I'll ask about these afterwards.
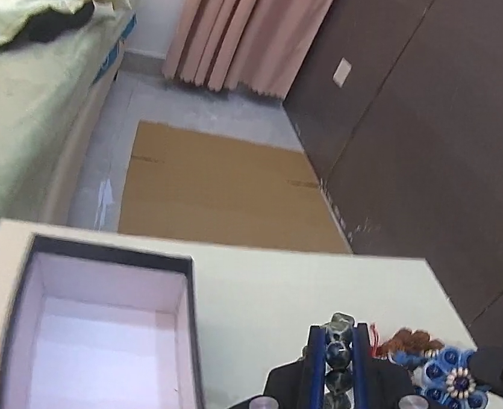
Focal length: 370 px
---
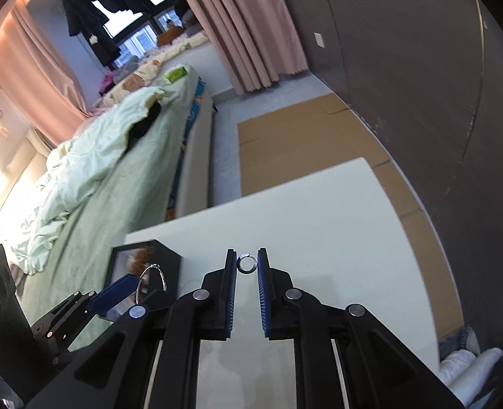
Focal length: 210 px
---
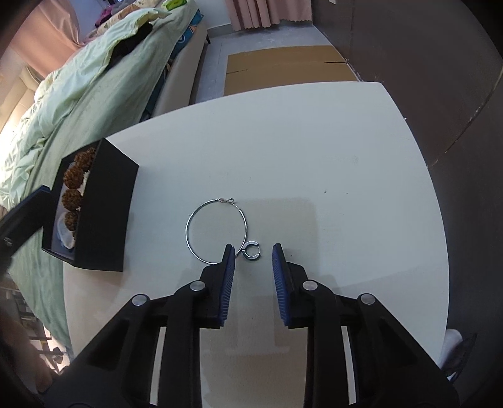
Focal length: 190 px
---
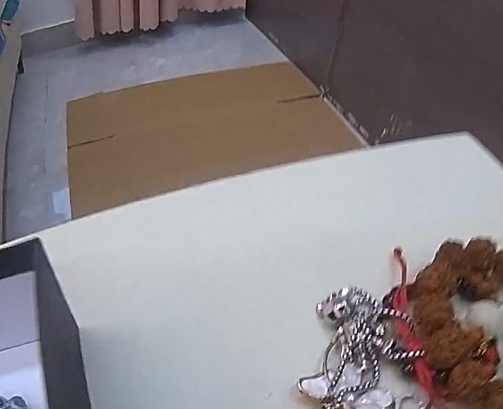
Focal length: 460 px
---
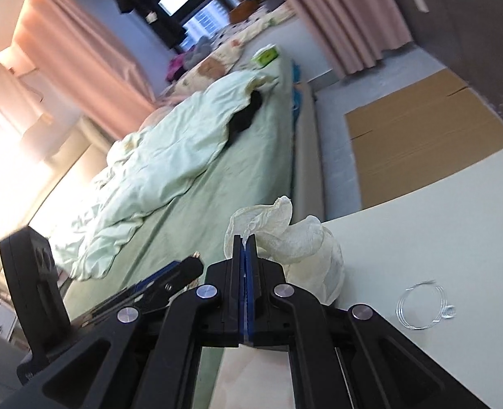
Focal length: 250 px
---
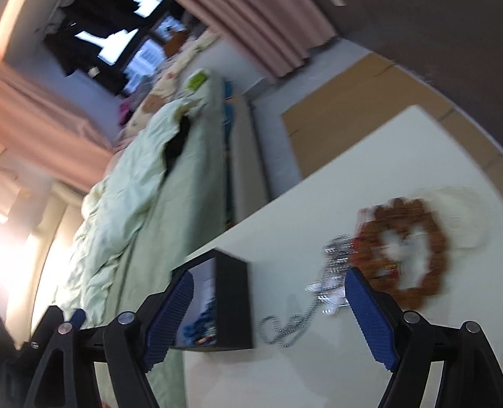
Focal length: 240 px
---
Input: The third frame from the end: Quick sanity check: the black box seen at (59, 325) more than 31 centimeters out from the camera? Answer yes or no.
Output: No.
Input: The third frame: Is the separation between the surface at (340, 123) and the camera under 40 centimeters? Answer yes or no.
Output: Yes.
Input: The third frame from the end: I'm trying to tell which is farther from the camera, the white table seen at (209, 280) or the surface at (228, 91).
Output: The surface at (228, 91).
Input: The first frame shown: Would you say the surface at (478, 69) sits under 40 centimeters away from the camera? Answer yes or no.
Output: No.
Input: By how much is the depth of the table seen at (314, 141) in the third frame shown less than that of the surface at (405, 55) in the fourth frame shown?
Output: 74.8 centimeters.
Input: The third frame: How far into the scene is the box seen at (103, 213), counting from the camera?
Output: 13.6 centimeters.
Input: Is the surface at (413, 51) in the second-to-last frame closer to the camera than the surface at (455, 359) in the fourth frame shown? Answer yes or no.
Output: No.
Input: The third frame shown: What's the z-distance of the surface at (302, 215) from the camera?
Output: 13.7 centimeters.
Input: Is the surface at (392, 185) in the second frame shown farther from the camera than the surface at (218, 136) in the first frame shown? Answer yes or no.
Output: No.
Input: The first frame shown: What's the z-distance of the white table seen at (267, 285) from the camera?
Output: 30.9 centimeters.
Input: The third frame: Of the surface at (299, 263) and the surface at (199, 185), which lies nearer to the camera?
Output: The surface at (299, 263).
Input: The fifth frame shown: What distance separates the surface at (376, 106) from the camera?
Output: 113.4 centimeters.
